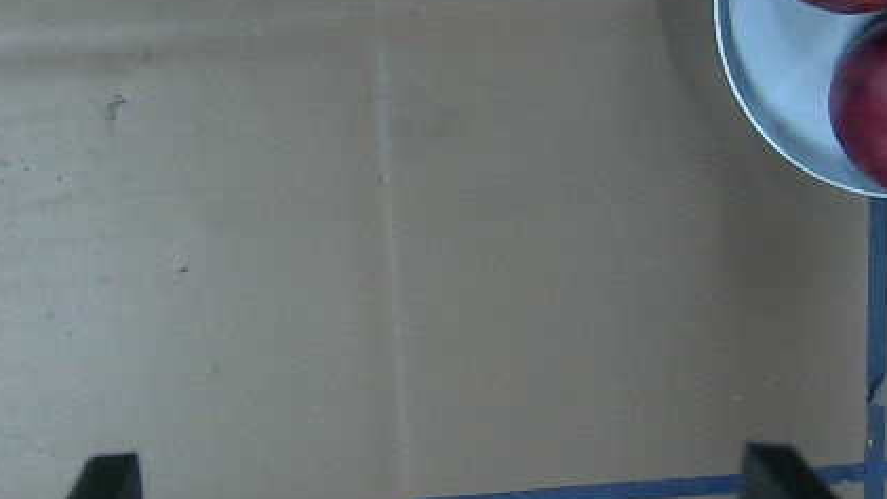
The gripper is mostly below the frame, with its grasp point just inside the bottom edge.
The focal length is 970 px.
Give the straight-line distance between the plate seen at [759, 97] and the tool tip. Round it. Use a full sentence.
The plate seen at [759, 97] lies roughly 0.33 meters from the fingertips.

